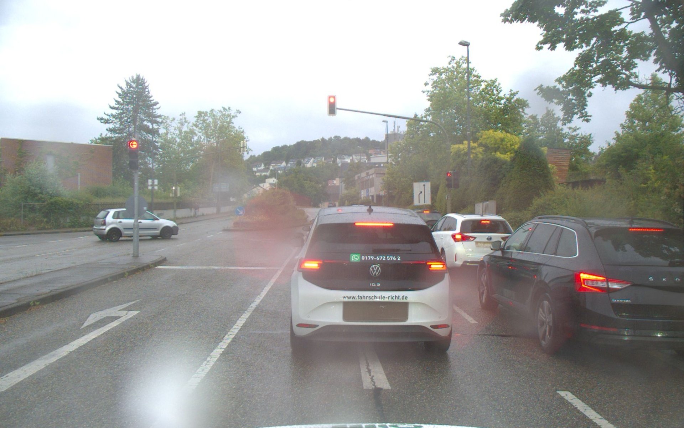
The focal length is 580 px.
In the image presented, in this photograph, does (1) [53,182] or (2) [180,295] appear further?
(1) [53,182]

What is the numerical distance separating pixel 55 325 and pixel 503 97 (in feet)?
181

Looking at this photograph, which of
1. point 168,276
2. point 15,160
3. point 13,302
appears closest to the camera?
point 13,302

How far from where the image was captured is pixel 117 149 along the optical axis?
80.0 metres

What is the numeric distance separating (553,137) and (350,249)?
248ft

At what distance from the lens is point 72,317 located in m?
8.10

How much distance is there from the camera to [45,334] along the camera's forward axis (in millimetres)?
6969

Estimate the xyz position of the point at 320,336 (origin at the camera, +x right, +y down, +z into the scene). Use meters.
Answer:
(-0.27, 1.19, 5.71)

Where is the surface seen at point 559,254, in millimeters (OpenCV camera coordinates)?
(2420, 482, 6584)

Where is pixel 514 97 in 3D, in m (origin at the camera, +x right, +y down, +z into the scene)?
(16.47, -10.64, 56.65)

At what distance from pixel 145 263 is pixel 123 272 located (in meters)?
1.86

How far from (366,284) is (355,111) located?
80.4ft

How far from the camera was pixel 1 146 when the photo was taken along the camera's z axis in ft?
238

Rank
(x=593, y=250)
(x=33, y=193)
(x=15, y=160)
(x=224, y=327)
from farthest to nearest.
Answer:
(x=15, y=160), (x=33, y=193), (x=224, y=327), (x=593, y=250)

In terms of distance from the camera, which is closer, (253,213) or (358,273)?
(358,273)

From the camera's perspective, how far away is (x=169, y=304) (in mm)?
9215

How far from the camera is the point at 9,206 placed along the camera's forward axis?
40.5 metres

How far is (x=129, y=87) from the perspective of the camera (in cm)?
7895

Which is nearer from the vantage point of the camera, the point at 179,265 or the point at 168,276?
the point at 168,276

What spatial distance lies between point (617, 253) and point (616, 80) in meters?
11.2

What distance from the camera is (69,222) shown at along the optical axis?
135ft

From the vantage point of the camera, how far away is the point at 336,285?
587cm

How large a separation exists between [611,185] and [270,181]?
20247 millimetres
